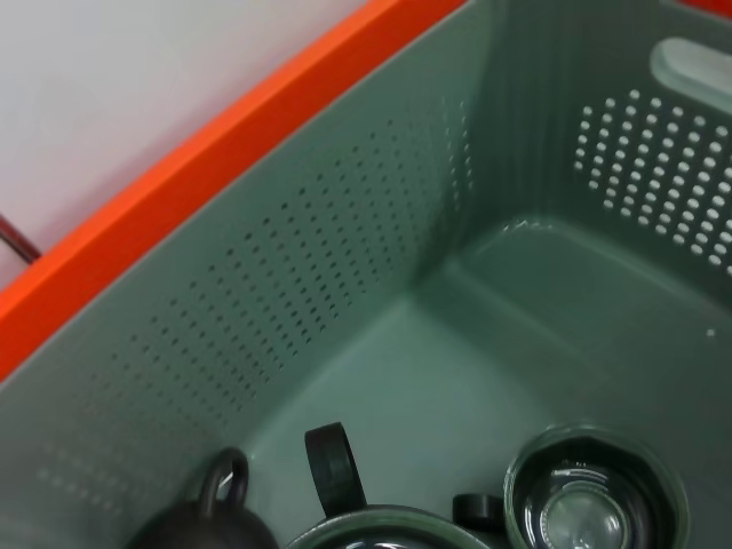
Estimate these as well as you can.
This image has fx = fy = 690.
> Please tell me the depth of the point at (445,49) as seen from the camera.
roughly 11.8 in
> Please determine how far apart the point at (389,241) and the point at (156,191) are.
roughly 6.0 in
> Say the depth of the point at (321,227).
roughly 12.5 in
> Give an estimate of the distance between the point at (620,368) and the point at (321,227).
roughly 7.0 in
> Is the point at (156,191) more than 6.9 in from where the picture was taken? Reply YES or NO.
YES
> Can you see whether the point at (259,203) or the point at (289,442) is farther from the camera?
the point at (289,442)
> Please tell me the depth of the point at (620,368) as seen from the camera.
roughly 14.6 in
